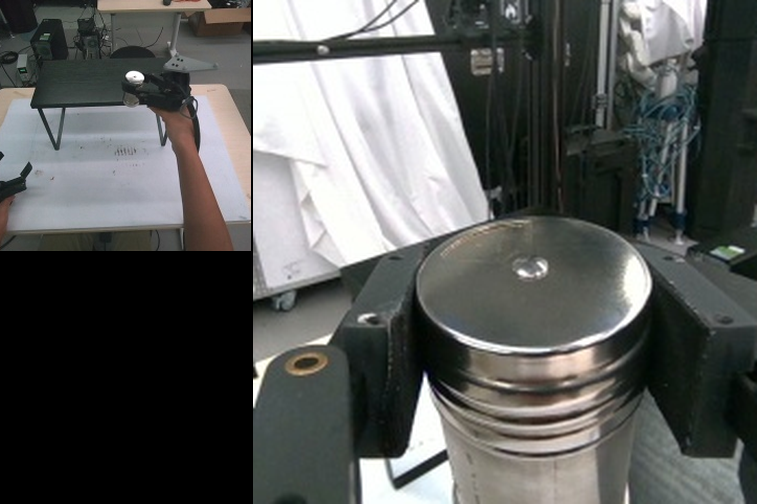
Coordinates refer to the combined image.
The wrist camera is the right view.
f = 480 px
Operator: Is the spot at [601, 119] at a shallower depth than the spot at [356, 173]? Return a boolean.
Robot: false
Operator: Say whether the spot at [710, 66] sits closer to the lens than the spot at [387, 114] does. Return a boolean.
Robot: false
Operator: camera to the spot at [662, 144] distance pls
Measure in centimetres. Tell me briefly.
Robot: The spot at [662, 144] lies at roughly 227 cm from the camera.
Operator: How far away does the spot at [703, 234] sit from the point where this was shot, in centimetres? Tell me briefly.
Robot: In camera coordinates, the spot at [703, 234] has a depth of 244 cm.
